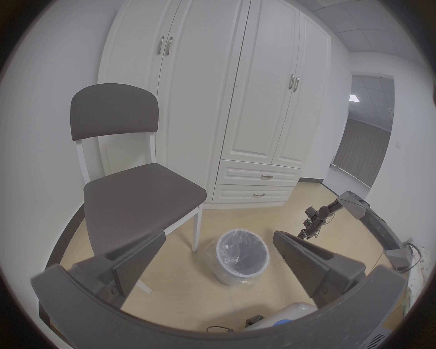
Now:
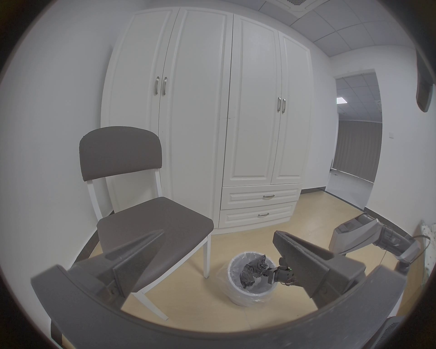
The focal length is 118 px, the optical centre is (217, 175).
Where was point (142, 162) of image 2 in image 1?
[136, 123]
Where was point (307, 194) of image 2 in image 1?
[304, 183]
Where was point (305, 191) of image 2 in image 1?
[303, 179]
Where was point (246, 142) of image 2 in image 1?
[251, 115]
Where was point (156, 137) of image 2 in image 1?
[154, 98]
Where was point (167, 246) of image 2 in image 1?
[152, 212]
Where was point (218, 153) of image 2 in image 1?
[219, 122]
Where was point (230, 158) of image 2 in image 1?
[232, 130]
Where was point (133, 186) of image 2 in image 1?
[127, 151]
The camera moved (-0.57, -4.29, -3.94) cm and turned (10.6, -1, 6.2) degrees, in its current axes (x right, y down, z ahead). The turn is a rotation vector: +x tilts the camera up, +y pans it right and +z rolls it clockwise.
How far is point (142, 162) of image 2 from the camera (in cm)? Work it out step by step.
In image 1: (136, 123)
Lens distortion: too large to triangulate
Estimated depth ~ 50.3 cm
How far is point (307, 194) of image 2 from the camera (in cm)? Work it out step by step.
In image 1: (304, 183)
Lens distortion: too large to triangulate
Estimated depth ~ 183.5 cm
